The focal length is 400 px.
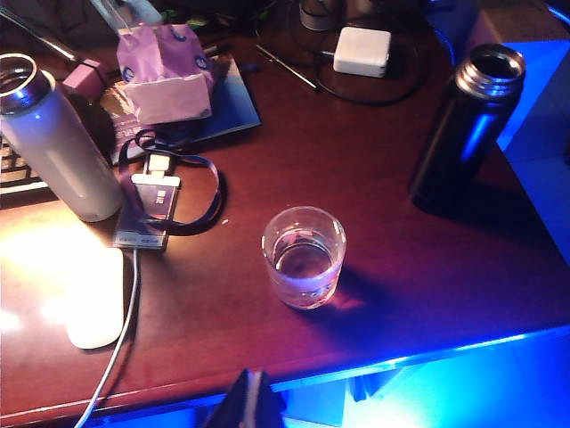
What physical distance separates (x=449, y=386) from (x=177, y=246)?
1.00 m

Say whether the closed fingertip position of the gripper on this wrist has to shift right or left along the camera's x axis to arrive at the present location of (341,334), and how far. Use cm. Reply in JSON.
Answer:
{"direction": "right", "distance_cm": 6.1}

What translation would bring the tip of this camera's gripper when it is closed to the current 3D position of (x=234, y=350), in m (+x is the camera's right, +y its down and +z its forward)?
(-0.051, 0.103, 0.325)

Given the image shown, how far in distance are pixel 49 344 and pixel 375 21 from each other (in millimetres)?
643

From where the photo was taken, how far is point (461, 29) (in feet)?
2.34

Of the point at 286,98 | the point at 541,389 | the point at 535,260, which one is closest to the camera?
the point at 535,260

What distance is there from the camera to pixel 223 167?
0.54 metres

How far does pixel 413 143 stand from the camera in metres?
0.56

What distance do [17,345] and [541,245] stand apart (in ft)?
1.94

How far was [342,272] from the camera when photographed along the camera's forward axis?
0.46 m

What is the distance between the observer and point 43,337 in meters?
0.43

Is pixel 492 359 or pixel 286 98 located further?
pixel 492 359

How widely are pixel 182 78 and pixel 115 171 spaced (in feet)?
0.49

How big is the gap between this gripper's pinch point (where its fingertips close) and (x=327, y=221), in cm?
30.1

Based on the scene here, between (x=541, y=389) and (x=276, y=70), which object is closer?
(x=276, y=70)

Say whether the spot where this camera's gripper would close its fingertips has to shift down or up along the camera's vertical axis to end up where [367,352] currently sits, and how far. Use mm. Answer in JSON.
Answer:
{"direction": "down", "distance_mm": 104}

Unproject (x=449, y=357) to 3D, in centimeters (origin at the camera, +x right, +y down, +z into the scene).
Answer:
(16.9, 15.3, 43.7)

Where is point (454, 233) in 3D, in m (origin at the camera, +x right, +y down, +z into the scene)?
(0.194, 0.022, 0.485)

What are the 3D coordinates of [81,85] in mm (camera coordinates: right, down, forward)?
(-298, -184, 575)

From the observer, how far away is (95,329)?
426 millimetres

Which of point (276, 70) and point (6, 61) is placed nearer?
point (6, 61)

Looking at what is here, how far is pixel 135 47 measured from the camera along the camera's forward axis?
1.783 ft

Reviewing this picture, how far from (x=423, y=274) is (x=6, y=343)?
0.46 meters

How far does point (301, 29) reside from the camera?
2.238 ft

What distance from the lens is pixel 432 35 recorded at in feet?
2.20

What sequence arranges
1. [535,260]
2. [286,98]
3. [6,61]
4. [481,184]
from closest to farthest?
[6,61], [535,260], [481,184], [286,98]

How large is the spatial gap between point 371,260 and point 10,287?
41.3 centimetres
